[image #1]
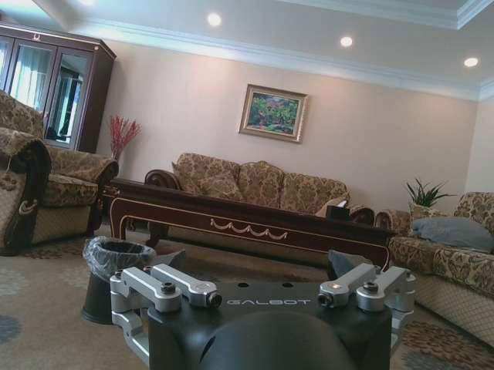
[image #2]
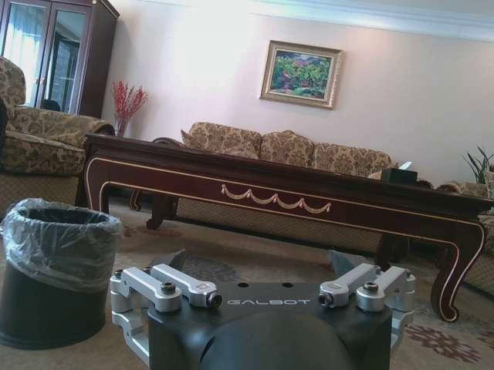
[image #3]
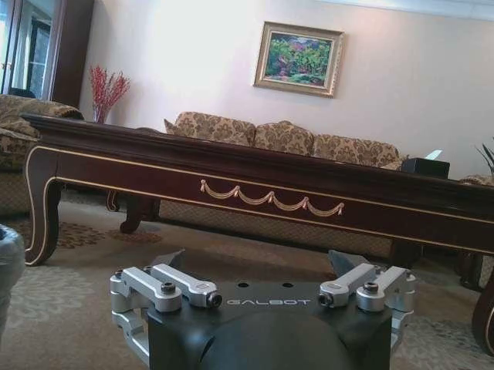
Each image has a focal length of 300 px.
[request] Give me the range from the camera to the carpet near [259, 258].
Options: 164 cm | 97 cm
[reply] 164 cm
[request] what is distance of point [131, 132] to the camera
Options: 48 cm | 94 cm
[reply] 94 cm
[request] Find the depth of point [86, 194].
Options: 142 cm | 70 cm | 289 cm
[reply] 289 cm
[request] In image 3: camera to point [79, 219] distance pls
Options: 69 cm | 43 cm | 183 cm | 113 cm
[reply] 183 cm
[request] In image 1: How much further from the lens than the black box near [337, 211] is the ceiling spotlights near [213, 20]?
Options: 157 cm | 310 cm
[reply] 157 cm
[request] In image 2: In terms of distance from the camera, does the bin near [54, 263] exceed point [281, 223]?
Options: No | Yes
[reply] No
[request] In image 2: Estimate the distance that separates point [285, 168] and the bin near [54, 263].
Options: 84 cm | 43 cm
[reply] 84 cm
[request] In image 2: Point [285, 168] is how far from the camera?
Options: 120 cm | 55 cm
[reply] 120 cm
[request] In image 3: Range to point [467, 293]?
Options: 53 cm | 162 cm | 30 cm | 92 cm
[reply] 162 cm
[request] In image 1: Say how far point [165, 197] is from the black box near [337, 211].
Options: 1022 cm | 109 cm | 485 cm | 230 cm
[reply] 109 cm
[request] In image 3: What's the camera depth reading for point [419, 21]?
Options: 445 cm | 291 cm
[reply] 291 cm
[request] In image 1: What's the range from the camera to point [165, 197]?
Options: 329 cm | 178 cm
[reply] 178 cm
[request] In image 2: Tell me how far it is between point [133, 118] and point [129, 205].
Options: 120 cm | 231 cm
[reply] 120 cm
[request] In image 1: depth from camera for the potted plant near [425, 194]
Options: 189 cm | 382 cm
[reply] 382 cm
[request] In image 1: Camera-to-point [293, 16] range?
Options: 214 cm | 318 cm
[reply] 318 cm
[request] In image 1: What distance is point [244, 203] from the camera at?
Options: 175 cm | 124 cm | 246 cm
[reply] 175 cm
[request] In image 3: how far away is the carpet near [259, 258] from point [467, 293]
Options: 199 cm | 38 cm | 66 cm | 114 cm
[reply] 114 cm
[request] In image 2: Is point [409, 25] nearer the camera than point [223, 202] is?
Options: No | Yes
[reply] No
